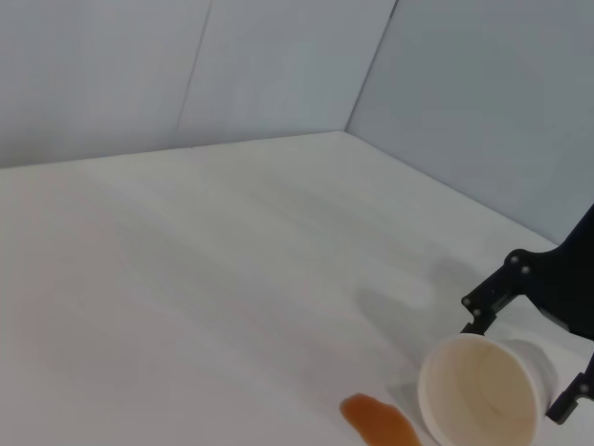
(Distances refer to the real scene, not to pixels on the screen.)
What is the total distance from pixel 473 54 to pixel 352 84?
17.0 centimetres

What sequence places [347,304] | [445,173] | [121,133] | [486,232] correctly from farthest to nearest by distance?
[445,173]
[486,232]
[121,133]
[347,304]

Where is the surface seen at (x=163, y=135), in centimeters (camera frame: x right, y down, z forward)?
(-13.3, -8.7, 58.2)

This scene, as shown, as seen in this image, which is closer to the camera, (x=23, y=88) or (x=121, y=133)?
(x=23, y=88)

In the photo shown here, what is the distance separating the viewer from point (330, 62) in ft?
2.54

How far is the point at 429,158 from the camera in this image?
2.816 ft

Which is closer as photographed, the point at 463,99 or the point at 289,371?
the point at 289,371

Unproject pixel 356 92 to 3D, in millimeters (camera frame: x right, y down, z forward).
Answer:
(89, -197, 879)

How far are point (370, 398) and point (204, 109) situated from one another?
36.8cm

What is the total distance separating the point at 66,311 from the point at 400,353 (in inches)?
9.00

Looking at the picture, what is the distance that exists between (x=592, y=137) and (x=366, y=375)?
1.741ft

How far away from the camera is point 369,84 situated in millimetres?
880

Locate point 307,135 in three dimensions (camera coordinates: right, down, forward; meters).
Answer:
(0.015, -0.123, 0.820)

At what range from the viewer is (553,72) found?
75.1 cm

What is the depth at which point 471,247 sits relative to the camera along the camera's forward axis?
2.224 ft

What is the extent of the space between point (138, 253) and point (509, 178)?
576 mm

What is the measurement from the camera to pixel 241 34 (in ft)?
1.98

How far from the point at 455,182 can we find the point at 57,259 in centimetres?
62.1

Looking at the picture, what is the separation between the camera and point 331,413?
0.34 meters

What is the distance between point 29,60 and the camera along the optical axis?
42.8cm

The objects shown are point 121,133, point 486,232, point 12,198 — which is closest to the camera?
point 12,198

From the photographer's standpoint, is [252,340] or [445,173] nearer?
[252,340]

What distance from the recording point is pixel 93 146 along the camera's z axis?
51.6 centimetres
